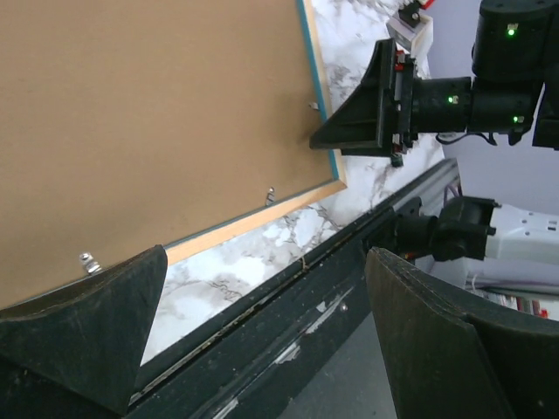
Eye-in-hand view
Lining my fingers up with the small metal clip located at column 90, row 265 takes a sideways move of 5 inches left.
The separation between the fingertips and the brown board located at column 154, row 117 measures 8 inches.
